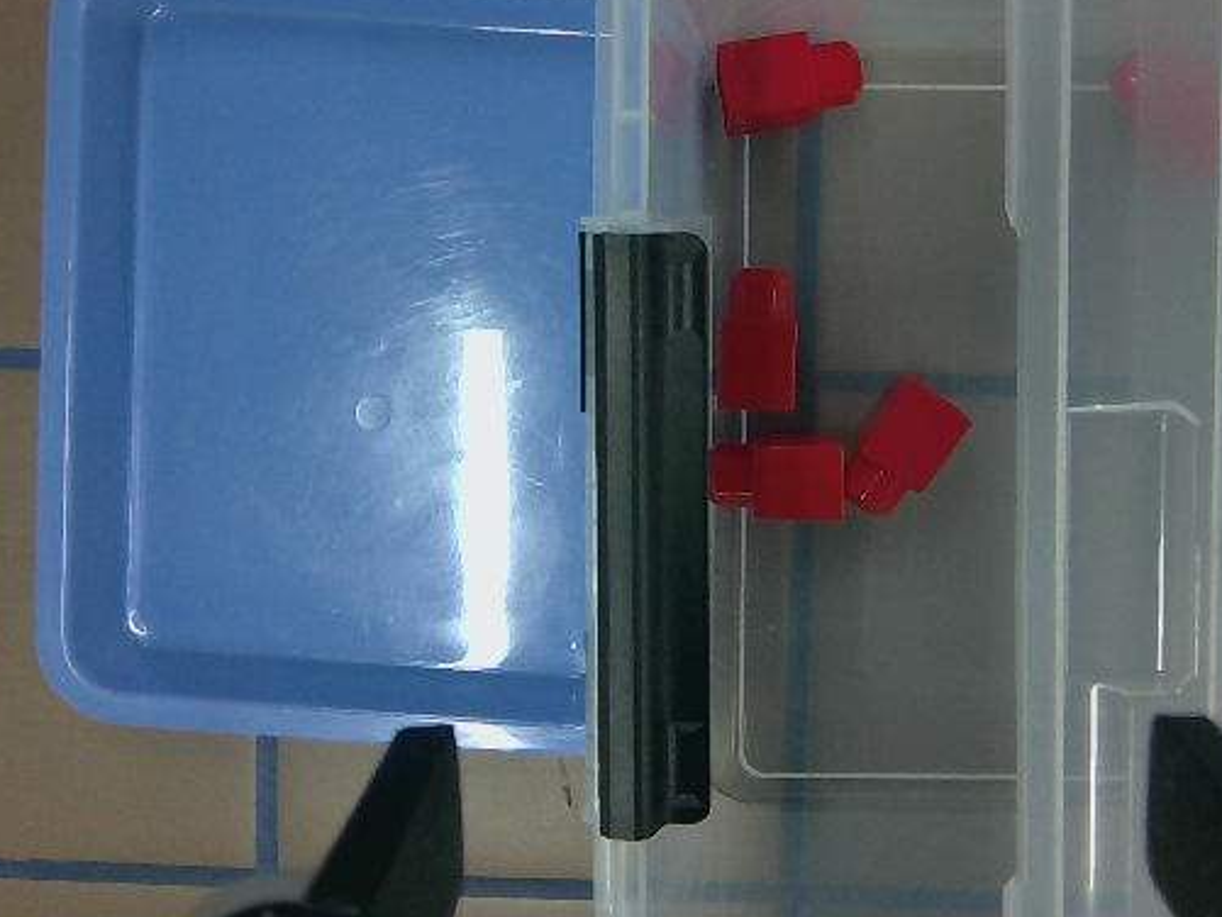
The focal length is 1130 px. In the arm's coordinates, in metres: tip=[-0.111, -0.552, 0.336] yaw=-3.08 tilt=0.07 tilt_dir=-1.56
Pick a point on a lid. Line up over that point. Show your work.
Lid: at (320, 145)
Going straight down, the gripper lands at: (744, 454)
Gap right in the picture: about -0.176 m
Gap up in the picture: about 0.131 m
Picture right, in the arm's axes = (cos(yaw), sin(yaw)) = (cos(-3.08), sin(-3.08)) = (-0.998, -0.062)
Picture up, in the arm's axes = (-sin(yaw), cos(yaw)) = (0.062, -0.998)
Move = gap right * picture right + gap up * picture up = -0.176 * (-0.998, -0.062) + 0.131 * (0.062, -0.998) = (0.184, -0.120) m
New position = tip + move = (-0.111, -0.552) + (0.184, -0.120) = (0.073, -0.672) m
Distance to move = sqrt(0.184^2 + (-0.120)^2) = 0.220 m
Lined up before moving (within 0.02 m)? 0.220 >= 0.02, so no
